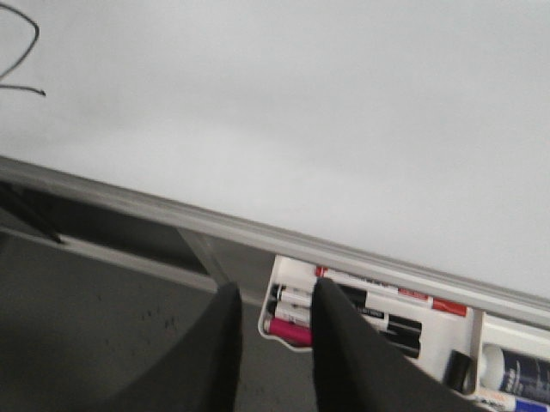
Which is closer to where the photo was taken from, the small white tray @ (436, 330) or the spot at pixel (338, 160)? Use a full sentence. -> Checking the small white tray @ (436, 330) against the spot at pixel (338, 160), the one with less depth is the spot at pixel (338, 160).
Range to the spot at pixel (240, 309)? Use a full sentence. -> Along the camera's viewing axis, the spot at pixel (240, 309) is 4.4 inches out.
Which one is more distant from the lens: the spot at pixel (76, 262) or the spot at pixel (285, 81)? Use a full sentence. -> Of the spot at pixel (76, 262) and the spot at pixel (285, 81), the camera is farther from the spot at pixel (76, 262).
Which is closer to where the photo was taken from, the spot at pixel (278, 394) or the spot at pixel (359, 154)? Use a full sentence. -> Of the spot at pixel (359, 154) and the spot at pixel (278, 394), the one nearer the lens is the spot at pixel (359, 154).
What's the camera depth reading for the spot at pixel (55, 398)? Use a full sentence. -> The spot at pixel (55, 398) is at a depth of 40.4 inches.
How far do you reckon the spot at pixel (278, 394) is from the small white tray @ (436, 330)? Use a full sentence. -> Going straight from the spot at pixel (278, 394) to the small white tray @ (436, 330) covers 28.1 inches.
